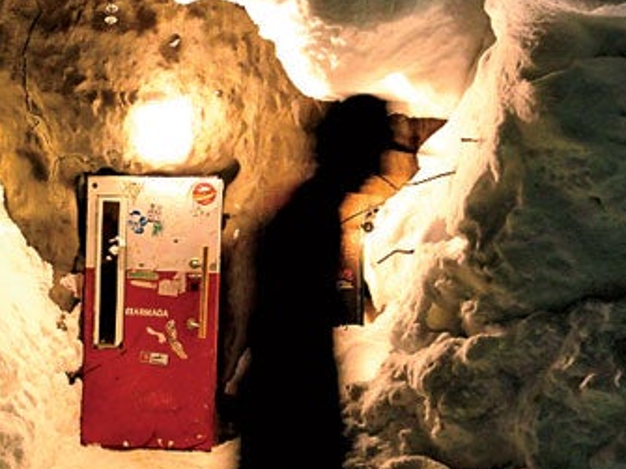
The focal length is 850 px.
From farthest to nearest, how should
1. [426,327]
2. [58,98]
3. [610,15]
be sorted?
[58,98] > [426,327] > [610,15]

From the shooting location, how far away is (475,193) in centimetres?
596

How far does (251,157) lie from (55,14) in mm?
2221

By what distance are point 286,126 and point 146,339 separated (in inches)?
92.4

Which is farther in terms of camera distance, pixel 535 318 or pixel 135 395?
pixel 135 395

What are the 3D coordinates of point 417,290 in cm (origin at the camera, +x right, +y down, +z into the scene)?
(73, 41, 638)

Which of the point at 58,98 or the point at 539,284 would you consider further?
the point at 58,98

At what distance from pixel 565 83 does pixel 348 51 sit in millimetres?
1615

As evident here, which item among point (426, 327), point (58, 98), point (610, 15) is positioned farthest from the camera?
point (58, 98)

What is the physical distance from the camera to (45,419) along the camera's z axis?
689 centimetres

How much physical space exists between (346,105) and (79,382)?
3.57 m

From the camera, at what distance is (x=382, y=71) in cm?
656

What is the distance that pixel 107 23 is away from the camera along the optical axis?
742 centimetres

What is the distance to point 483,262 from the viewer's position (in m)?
5.81

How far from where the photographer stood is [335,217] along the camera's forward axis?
7.94 metres

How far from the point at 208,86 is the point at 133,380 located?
2.76 meters

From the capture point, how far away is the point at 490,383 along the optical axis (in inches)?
221

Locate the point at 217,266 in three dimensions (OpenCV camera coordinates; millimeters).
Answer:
(-864, 286, 7623)

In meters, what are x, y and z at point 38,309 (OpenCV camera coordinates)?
(-2.48, 0.68, 7.41)

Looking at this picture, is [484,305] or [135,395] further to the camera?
[135,395]

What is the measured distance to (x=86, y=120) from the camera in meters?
7.53

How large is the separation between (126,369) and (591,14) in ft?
15.6

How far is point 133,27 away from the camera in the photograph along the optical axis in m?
7.46
